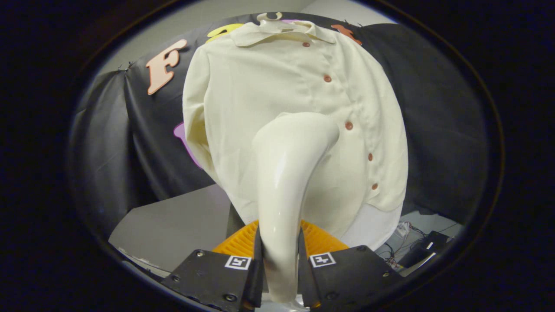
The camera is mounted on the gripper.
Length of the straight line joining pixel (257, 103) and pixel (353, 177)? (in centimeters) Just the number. 20.8
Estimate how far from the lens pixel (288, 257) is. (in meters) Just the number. 0.093
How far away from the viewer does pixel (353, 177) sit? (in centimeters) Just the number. 22.5
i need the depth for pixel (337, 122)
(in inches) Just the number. 8.1
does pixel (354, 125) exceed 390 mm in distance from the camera No
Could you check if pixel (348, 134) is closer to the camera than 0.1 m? No
